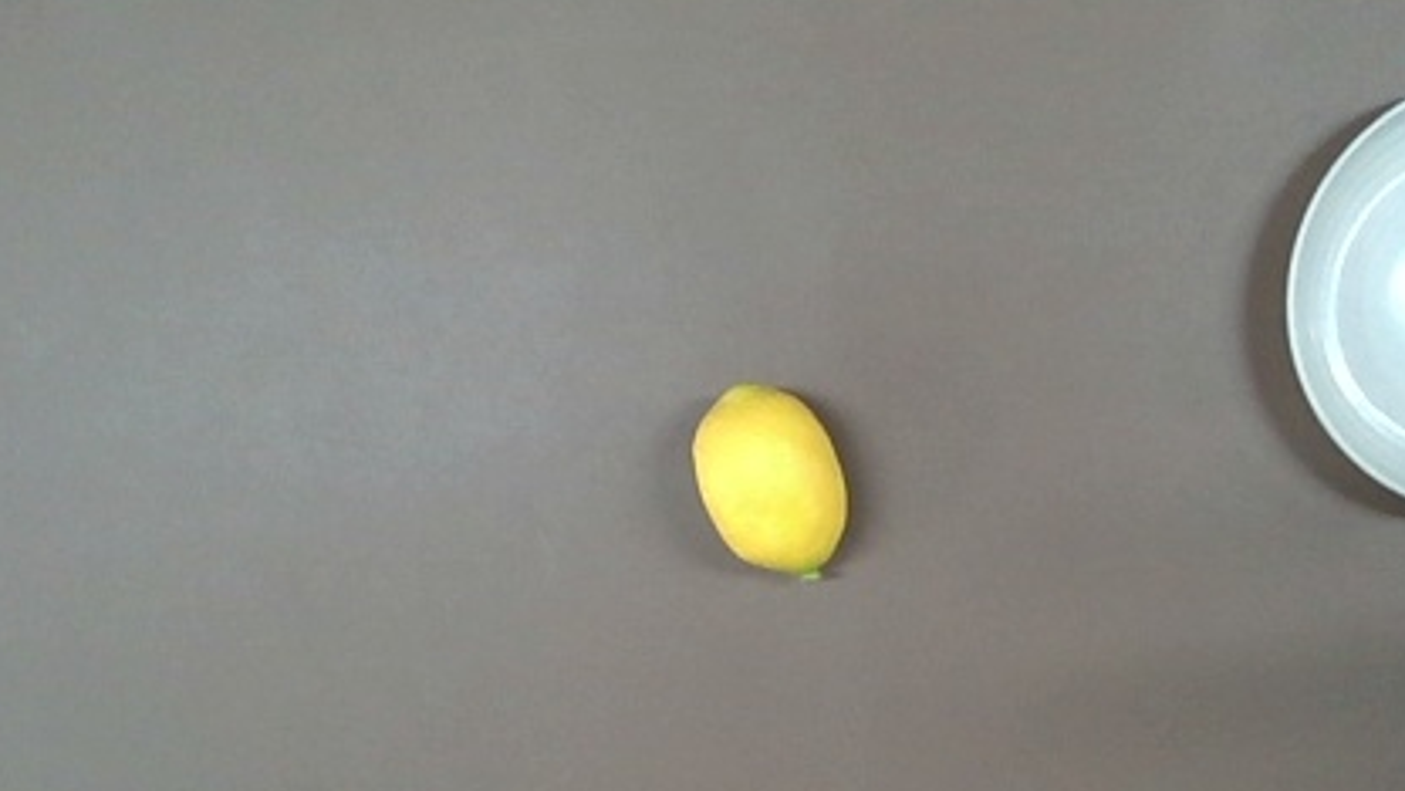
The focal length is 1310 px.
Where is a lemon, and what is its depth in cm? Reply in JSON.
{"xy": [768, 461], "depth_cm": 56.2}
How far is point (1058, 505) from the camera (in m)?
0.624
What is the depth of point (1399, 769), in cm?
63.6
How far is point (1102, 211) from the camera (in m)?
0.608
